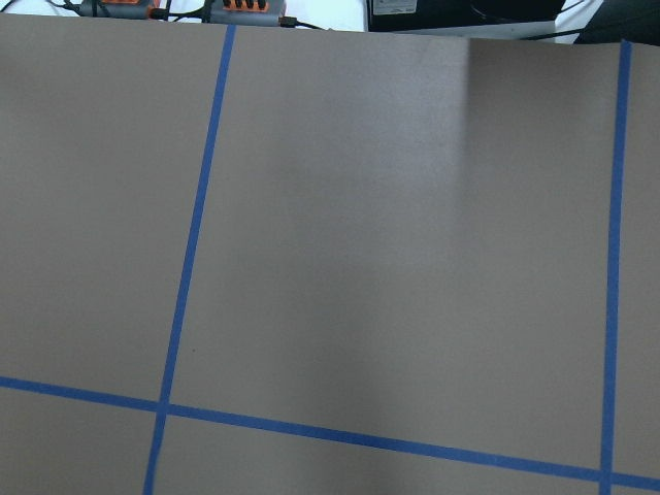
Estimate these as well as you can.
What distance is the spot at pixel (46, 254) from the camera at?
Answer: 0.489 metres
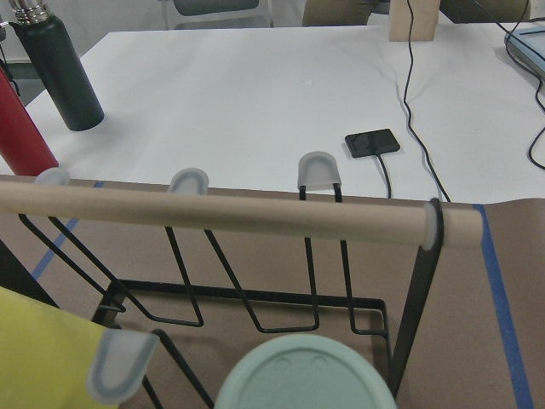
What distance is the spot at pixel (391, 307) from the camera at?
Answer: 0.312 metres
